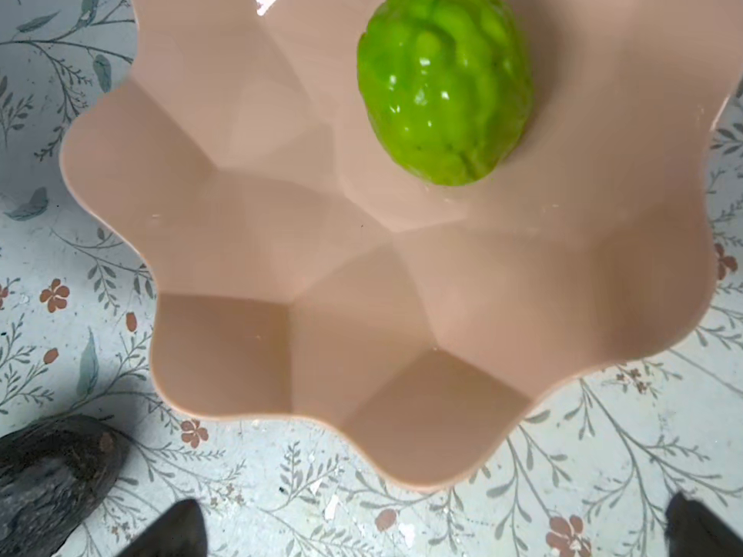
The sideways direction that takes the gripper toward the salmon-pink fruit bowl at (x=371, y=301) is left.
To be in the horizontal centre of the wrist-camera image, the black avocado at (x=22, y=491) would need to be nudged to the right.
For the bumpy lime-green ball at (x=443, y=48) to get to the black avocado at (x=22, y=491), it must be dragged across the image to the left.
Sliding the black avocado at (x=22, y=491) over to the salmon-pink fruit bowl at (x=371, y=301) would move it in the image in this vertical direction: up.
Gripper direction (vertical, image) to get closer to the bumpy lime-green ball at (x=443, y=48): up.
